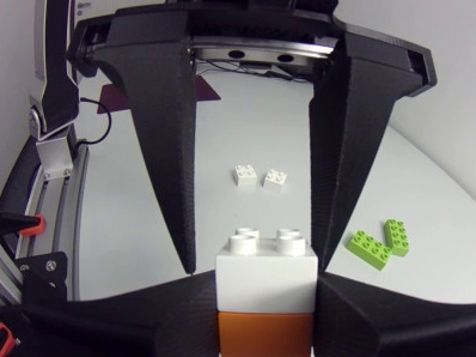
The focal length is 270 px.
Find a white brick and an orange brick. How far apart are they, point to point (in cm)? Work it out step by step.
White brick: at (266, 279), depth: about 8.0 cm
Orange brick: at (261, 337), depth: about 8.1 cm
Offset in the image plane: about 2.0 cm
Depth offset = 8.1 - 8.0 = 0.1 cm
Total distance = sqrt(offset in the image plane^2 + depth offset^2) = sqrt(2.0^2 + 0.1^2) = 2.0 cm
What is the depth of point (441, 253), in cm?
41.9
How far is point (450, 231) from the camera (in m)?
0.47
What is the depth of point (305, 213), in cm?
43.2
